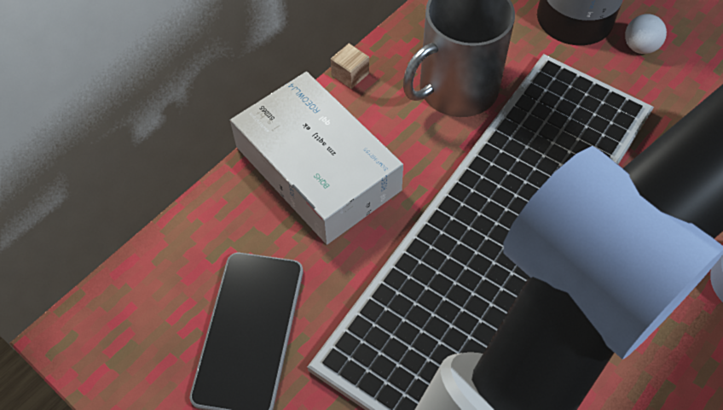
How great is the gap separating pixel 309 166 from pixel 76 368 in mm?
277

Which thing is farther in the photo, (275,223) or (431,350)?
(275,223)

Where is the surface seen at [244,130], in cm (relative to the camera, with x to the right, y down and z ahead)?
(-11.5, -7.3, 78.8)

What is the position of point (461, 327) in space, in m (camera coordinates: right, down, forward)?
(0.089, 0.108, 0.712)

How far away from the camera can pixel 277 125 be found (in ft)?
2.592

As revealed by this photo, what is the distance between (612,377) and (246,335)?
1.066 feet

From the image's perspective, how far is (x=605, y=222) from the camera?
0.897 ft

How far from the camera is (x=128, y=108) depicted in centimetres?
118.4

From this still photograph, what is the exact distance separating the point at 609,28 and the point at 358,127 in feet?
1.064

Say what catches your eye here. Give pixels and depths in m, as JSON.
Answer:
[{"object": "mug", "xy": [461, 65], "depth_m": 0.785}, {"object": "phone", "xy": [247, 334], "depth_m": 0.720}]

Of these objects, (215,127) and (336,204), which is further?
(215,127)

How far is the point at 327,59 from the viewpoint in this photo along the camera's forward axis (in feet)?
5.113

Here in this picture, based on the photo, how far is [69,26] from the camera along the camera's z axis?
1.005m

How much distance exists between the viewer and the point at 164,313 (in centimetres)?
74.0

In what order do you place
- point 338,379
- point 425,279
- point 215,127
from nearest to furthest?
point 338,379 → point 425,279 → point 215,127

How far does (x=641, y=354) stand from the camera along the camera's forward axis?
716 millimetres

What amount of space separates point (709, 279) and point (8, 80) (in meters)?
0.820

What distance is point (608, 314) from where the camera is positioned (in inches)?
10.79
